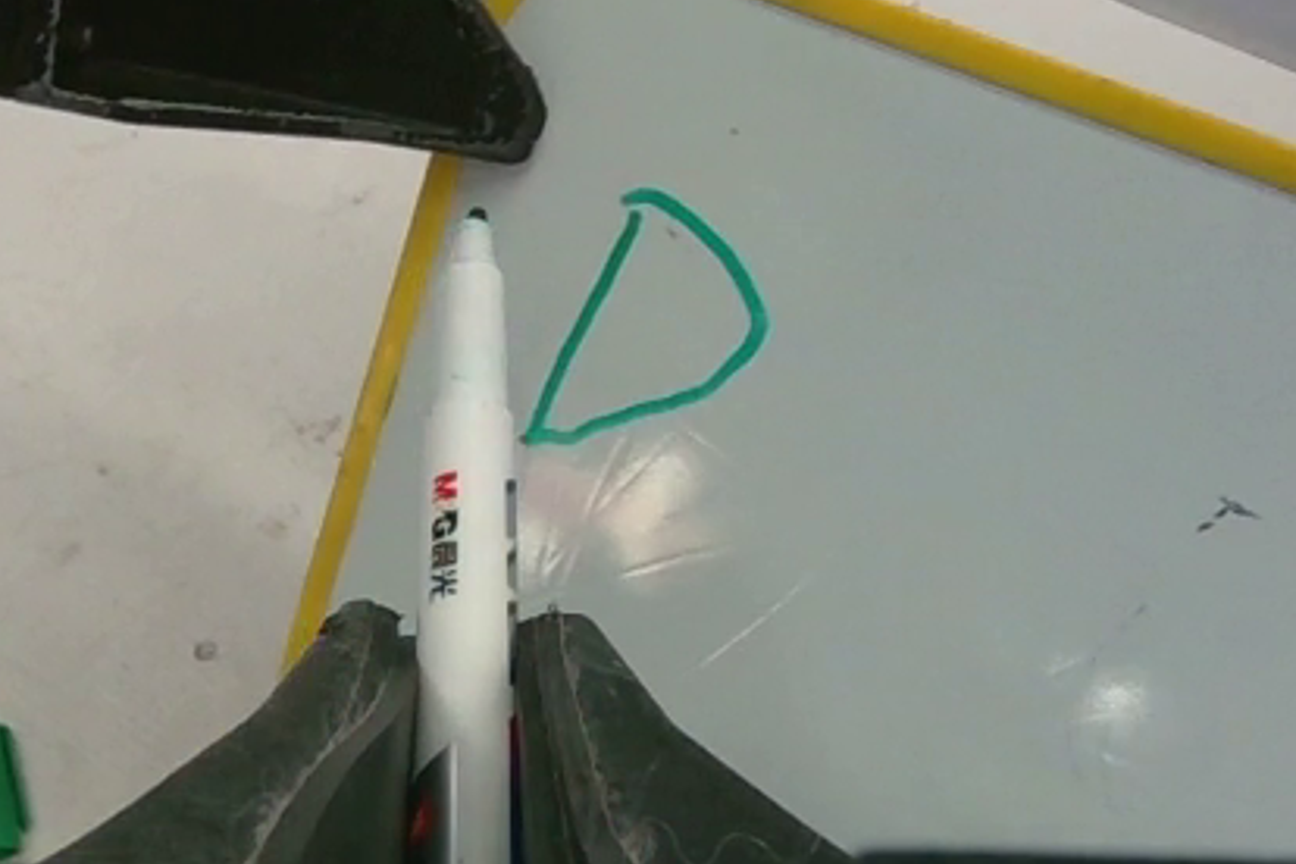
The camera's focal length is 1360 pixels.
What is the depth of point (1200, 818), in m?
0.213
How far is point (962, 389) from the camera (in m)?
0.214
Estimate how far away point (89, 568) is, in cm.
42.8
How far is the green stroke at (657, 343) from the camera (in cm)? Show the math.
Physical size ~ 2.8 cm
Edges: (581, 311), (731, 375)
Size in the image = sqrt((731 - 581)**2 + (375 - 311)**2) = 163 px
Depth = focal length * physical size / size in the image = 1360 * 2.8 / 163 = 23.4 cm
